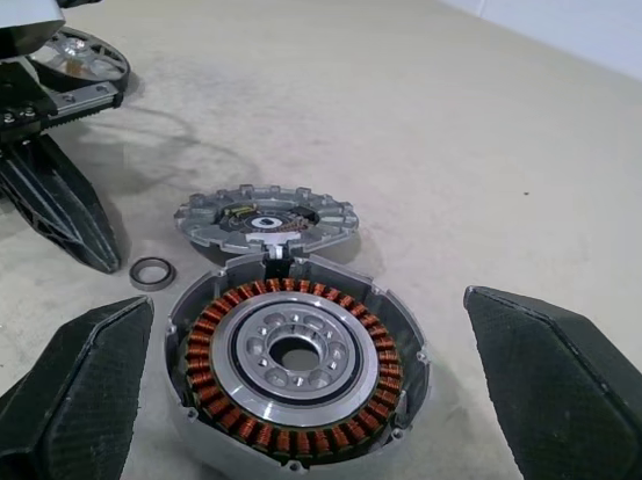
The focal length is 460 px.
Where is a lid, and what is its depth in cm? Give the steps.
Position in the image: (246, 219)
Edges: (175, 214), (356, 228)
Apparent size = √((356 − 175)² + (228 − 214)²) = 182 px
Actual size ≈ 9.2 cm
Depth = focal length × actual size / apparent size = 460 × 9.2 / 182 = 23.3 cm
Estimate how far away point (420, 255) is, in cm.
25.1
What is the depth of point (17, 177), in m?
0.208
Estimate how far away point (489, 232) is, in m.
0.274
